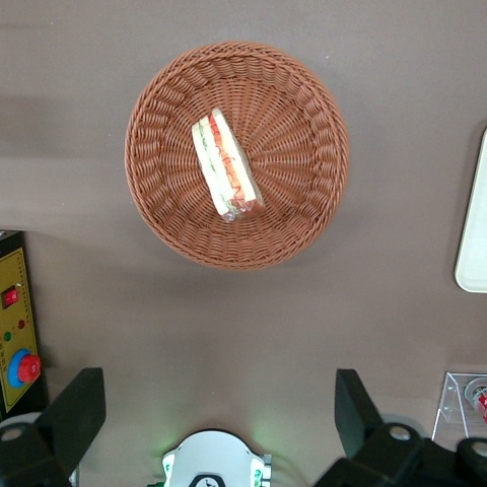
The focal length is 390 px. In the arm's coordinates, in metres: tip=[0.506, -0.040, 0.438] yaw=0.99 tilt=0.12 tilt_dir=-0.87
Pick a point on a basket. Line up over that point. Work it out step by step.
Basket: at (284, 117)
Where the gripper would land: (252, 201)
Offset right in the picture ≈ 0.045 m
Offset up in the picture ≈ 0.117 m
Picture right, in the arm's axes = (cos(yaw), sin(yaw)) = (cos(0.99), sin(0.99)) = (0.549, 0.836)
Picture up, in the arm's axes = (-sin(yaw), cos(yaw)) = (-0.836, 0.549)
Move = offset right × picture right + offset up × picture up = 0.045 × (0.549, 0.836) + 0.117 × (-0.836, 0.549) = (-0.073, 0.102) m
Target = tip + move = (0.506, -0.040) + (-0.073, 0.102) = (0.433, 0.062) m
Length of the move = √((-0.073)² + 0.102²) = 0.125 m
Lined up already (within 0.02 m)? 0.125 ≥ 0.02, so no
